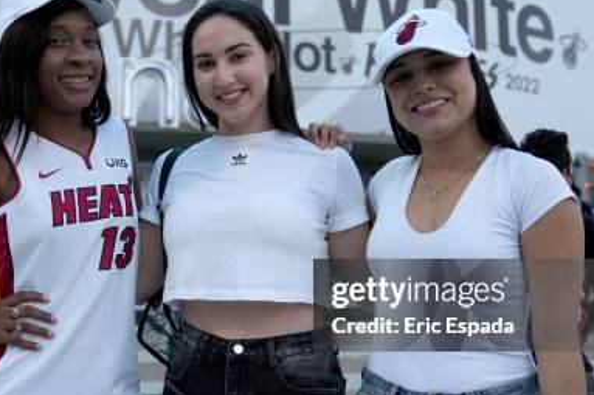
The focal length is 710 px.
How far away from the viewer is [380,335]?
6.40 feet

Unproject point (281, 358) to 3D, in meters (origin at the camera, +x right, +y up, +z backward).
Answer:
(-0.04, -0.45, -2.00)

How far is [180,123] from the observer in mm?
14937

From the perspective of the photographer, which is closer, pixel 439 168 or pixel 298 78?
pixel 439 168

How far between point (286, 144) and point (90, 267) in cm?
71

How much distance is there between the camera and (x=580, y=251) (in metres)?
1.76

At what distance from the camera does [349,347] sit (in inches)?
80.9

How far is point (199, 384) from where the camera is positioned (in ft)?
6.63

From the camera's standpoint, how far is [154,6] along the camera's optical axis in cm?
1630

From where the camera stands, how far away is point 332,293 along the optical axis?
6.91ft

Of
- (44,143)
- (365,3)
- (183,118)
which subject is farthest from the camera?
(365,3)

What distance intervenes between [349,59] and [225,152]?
1589 centimetres

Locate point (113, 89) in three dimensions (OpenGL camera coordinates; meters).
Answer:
(-4.11, 2.44, -15.68)

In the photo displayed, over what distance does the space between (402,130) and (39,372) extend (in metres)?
1.28

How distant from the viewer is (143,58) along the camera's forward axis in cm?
1589

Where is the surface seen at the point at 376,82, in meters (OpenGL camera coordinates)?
(0.22, 0.32, -2.00)

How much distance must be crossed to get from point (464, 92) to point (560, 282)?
542 mm

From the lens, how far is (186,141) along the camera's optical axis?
52.9ft

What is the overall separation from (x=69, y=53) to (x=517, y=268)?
1.43m

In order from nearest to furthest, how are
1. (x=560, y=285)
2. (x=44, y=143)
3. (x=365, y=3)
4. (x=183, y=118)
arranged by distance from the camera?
(x=560, y=285) < (x=44, y=143) < (x=183, y=118) < (x=365, y=3)

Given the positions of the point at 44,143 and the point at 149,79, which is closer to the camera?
the point at 44,143

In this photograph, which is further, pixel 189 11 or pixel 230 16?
pixel 189 11

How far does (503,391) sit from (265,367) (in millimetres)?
621
